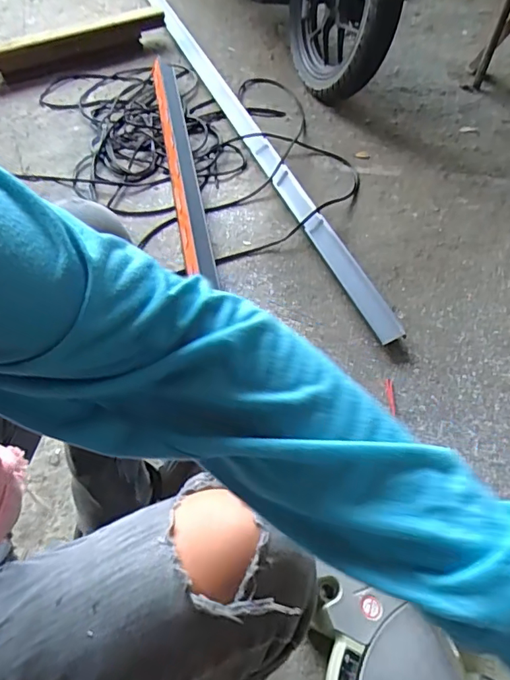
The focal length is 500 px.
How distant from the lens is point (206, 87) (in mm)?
1413

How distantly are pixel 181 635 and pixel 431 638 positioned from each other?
1.415 feet

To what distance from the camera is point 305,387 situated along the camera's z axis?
265mm

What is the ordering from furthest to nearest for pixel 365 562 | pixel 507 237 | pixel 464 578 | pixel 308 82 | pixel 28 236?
1. pixel 308 82
2. pixel 507 237
3. pixel 365 562
4. pixel 464 578
5. pixel 28 236

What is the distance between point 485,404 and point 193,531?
0.707 m

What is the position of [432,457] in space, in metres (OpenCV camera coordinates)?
(0.089, 0.059, 0.262)

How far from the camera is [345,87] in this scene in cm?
128.9

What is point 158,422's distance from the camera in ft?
0.954

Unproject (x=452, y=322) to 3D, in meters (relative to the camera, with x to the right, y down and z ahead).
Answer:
(0.392, -0.037, 1.016)

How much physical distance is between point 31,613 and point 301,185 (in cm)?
101.7

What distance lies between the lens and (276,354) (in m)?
0.269

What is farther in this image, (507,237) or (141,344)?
(507,237)

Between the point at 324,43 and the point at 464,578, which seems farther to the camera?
the point at 324,43

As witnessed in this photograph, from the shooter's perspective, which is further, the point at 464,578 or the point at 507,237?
the point at 507,237

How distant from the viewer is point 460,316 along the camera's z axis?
40.46 inches

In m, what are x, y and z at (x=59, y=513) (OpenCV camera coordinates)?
(-0.301, 0.264, 0.779)

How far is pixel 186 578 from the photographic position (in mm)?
352

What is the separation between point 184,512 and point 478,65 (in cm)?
161.2

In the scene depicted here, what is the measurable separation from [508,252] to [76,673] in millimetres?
1105

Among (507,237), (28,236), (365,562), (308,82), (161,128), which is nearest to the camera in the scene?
(28,236)

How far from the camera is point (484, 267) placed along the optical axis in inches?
43.16

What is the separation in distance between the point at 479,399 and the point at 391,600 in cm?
41.0

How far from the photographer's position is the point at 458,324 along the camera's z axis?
1.016 metres
